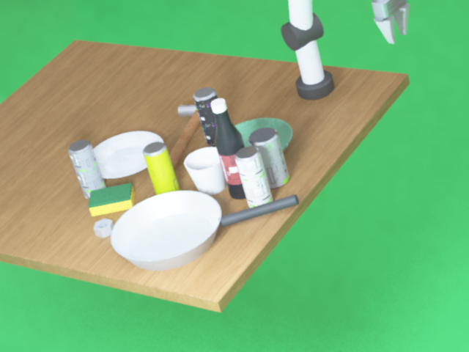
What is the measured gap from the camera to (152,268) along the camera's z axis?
2.77m

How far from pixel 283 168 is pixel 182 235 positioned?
0.26m

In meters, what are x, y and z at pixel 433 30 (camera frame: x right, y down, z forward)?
(0.699, -0.511, 4.752)

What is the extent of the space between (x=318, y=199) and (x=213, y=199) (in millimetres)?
1244

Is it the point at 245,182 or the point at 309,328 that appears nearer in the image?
the point at 245,182

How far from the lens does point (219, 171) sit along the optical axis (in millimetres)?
2932

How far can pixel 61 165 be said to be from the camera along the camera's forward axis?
3.22m

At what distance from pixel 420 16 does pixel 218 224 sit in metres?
2.29

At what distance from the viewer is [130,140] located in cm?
321.6

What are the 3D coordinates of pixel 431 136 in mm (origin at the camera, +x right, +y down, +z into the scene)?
(613, -124, 4210)

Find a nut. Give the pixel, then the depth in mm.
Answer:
(103, 227), 2920 mm

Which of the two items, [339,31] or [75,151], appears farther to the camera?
[339,31]

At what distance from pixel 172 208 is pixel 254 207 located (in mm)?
230

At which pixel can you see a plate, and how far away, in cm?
(124, 153), 318.7 cm

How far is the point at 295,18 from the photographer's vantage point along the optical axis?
121.25 inches

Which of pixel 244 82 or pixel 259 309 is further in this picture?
pixel 259 309

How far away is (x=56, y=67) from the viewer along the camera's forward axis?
3.65 m

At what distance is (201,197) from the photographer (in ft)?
9.50

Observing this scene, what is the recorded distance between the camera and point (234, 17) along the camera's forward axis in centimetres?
519.9
